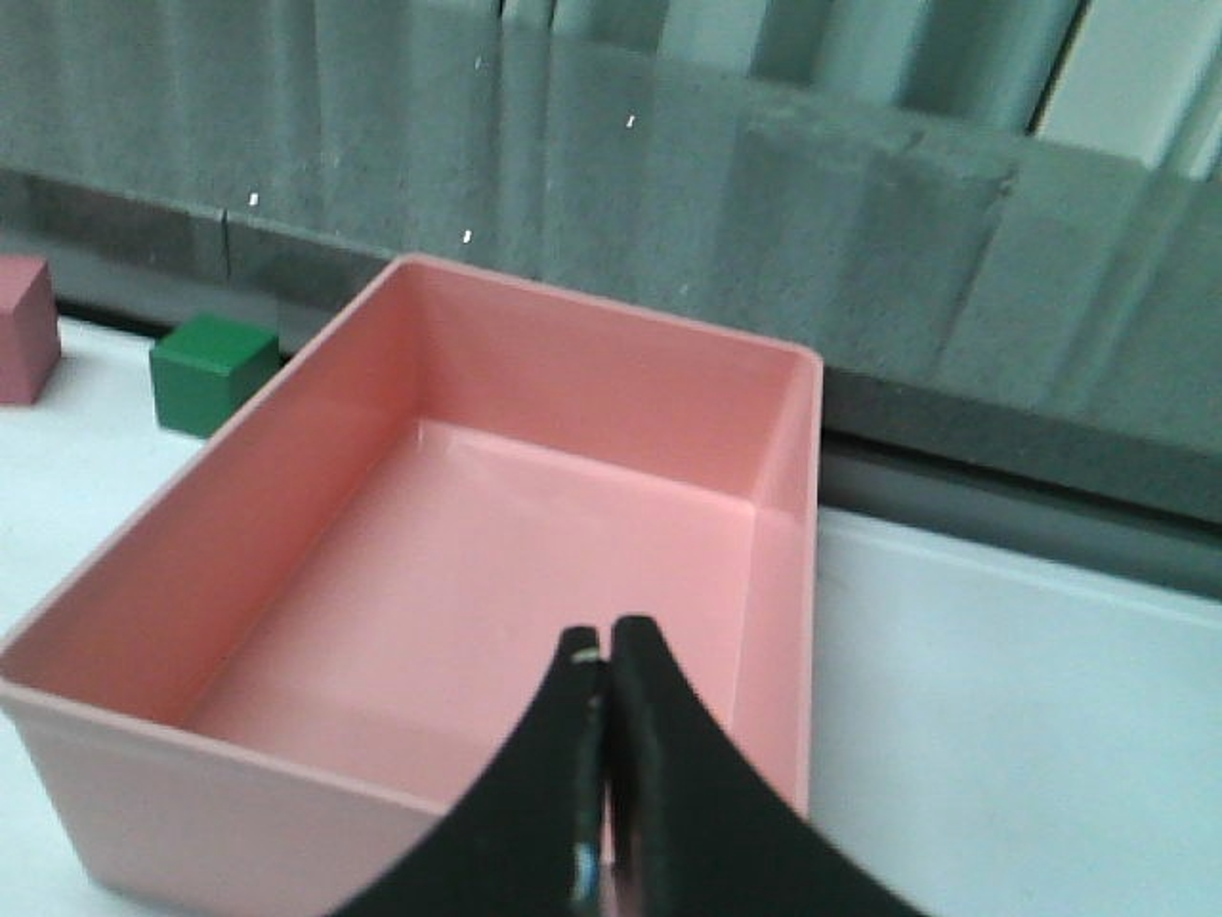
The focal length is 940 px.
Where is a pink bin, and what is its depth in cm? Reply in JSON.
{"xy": [493, 463], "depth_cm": 54.8}
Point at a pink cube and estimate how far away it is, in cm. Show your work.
Position in the image: (35, 310)
Edge pixels: (30, 256), (30, 404)
Span in the image = 404 - 256 = 148 px
True span ≈ 8.1 cm
Depth = focal length × true span / span in the image = 940 × 8.1 / 148 = 51.4 cm
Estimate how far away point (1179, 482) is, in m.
0.519
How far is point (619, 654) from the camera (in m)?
0.103
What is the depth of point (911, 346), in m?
0.558
